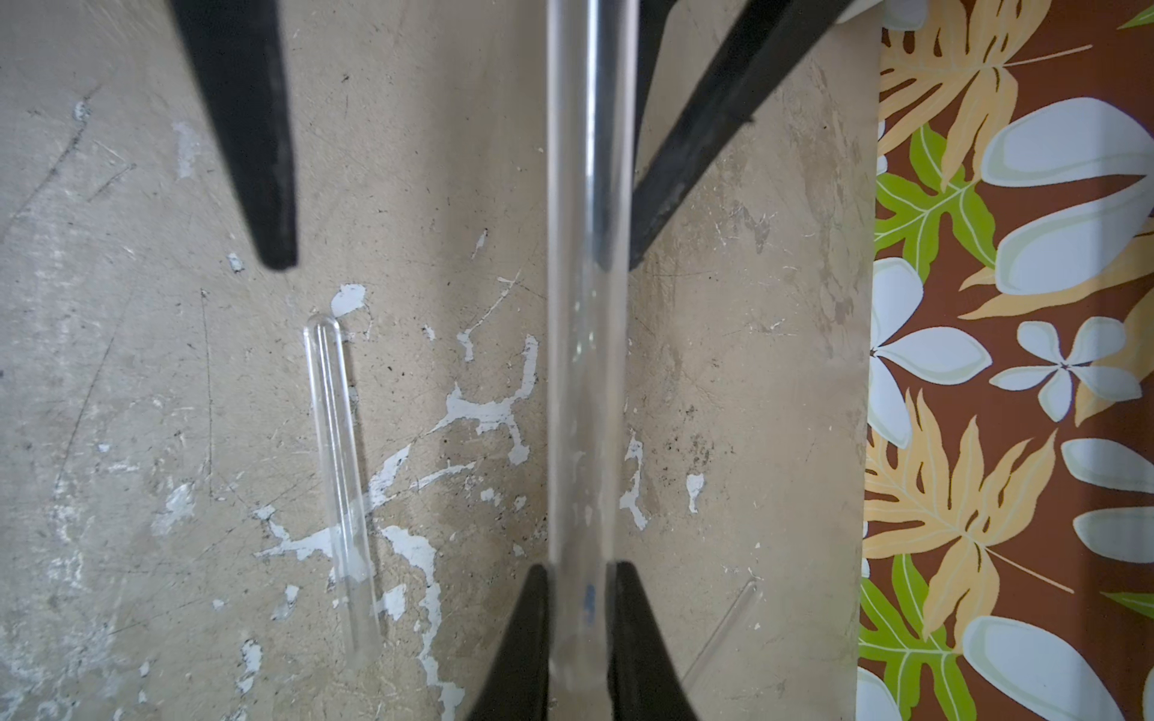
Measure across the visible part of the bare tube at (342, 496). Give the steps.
True size ≈ 15.8 cm
Edges: (317, 314), (365, 664)
Size in the image = √((365 − 317)² + (664 − 314)²) = 353 px
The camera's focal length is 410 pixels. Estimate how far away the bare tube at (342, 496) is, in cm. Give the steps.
Distance = focal length × true size ÷ size in the image = 410 × 15.8 ÷ 353 = 18.4 cm
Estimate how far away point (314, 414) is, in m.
0.18
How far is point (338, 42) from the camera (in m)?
0.19
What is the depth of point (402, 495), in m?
0.20
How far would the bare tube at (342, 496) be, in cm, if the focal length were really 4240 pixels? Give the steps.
Distance = focal length × true size ÷ size in the image = 4240 × 15.8 ÷ 353 = 189.8 cm
